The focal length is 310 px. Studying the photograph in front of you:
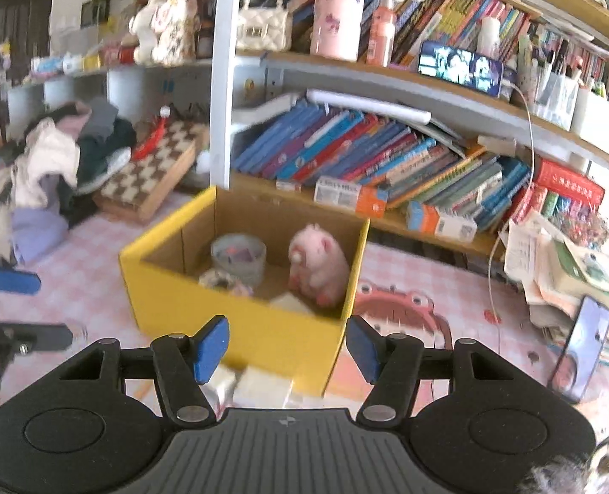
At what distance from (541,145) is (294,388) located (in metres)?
0.79

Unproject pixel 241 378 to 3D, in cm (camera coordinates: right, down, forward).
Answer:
(-6.3, 13.4, 29.8)

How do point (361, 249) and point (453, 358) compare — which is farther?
point (361, 249)

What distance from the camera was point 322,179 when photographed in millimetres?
652

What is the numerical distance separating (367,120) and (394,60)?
5.37 inches

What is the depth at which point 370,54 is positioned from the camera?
1.551 feet

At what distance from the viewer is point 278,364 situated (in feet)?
0.98

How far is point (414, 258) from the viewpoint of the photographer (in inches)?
23.24

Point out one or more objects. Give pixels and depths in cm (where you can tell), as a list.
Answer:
- propped phone (579,345)
- white blocks (261,383): 29.6 cm
- box (232,327)

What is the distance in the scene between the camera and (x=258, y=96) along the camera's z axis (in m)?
0.76

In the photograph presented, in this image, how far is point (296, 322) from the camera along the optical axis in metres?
0.26

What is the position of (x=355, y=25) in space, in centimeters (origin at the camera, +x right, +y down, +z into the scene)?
(9.2, -37.5, 43.9)

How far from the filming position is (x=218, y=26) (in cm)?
47.9

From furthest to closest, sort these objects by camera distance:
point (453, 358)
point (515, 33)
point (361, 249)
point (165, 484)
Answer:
point (515, 33) > point (361, 249) > point (453, 358) > point (165, 484)

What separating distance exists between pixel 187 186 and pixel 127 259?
505 mm

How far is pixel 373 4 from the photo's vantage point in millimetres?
429

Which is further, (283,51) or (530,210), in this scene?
(530,210)

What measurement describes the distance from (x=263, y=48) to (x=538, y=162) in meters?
0.62
